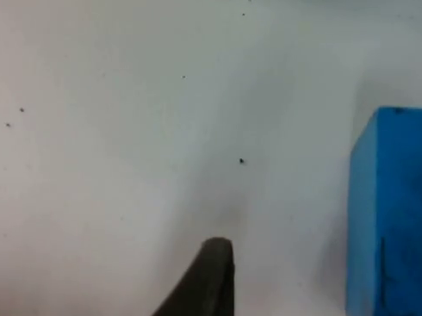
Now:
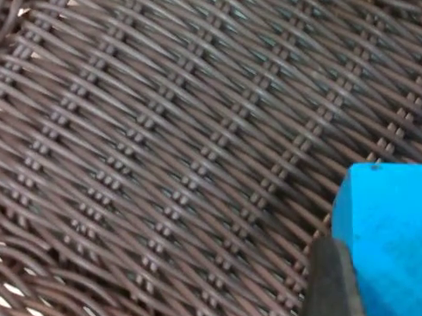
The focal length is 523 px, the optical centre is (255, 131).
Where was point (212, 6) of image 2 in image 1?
out of view
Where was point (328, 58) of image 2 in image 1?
out of view
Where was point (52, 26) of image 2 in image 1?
out of view
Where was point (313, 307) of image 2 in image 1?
on the gripper
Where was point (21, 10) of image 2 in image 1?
out of view
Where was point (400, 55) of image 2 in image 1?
out of view
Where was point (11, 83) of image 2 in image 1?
out of view
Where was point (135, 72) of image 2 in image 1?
out of view
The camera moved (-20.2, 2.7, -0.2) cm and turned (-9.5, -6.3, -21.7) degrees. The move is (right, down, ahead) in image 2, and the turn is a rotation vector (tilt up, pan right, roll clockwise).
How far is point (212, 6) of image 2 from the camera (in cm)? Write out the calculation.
Match in image 1: out of view, so can't triangulate
Depth: about 17.2 cm
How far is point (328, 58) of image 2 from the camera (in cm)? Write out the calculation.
Match in image 1: out of view, so can't triangulate
Depth: about 16.8 cm
